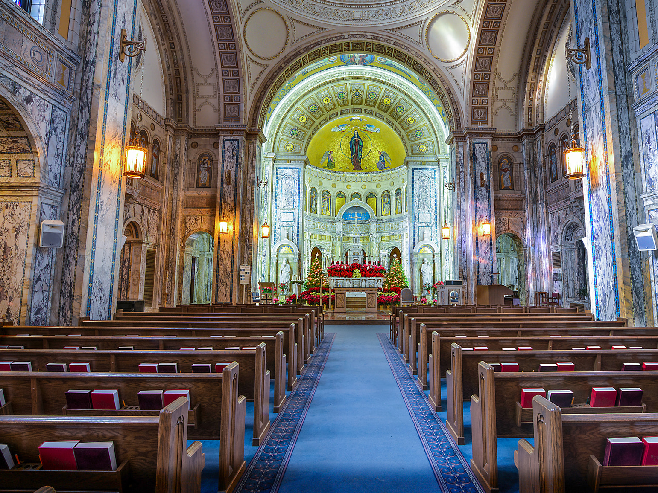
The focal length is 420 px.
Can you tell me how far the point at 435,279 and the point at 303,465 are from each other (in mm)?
21729

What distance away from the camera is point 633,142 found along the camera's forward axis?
291 inches

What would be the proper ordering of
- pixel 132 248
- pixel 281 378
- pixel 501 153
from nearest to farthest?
pixel 281 378
pixel 132 248
pixel 501 153

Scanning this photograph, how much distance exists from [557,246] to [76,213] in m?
14.8

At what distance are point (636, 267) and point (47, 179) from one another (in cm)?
1054

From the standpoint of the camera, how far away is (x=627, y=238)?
24.2ft

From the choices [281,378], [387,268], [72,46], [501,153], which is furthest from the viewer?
[387,268]

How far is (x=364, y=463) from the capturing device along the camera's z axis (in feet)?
11.8

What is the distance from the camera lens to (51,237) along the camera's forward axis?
737 centimetres

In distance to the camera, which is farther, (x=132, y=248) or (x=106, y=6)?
(x=132, y=248)

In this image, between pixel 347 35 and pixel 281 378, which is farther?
pixel 347 35

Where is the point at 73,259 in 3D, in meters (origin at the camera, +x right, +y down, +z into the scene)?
(-4.52, 0.22, 7.77)

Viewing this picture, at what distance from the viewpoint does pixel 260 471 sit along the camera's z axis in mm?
3526

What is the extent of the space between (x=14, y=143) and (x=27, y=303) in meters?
2.70

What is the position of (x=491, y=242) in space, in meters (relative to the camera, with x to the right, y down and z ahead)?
(6.34, -0.15, 15.89)

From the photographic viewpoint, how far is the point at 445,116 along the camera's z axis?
1865cm

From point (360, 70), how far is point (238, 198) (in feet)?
38.1

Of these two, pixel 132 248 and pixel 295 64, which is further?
pixel 295 64

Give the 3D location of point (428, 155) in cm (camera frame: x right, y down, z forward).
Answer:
(631, -578, 2578)

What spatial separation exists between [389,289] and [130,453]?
16.6 metres

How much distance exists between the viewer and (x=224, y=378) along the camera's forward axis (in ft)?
9.84

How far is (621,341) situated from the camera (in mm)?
4626

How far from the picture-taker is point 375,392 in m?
5.85
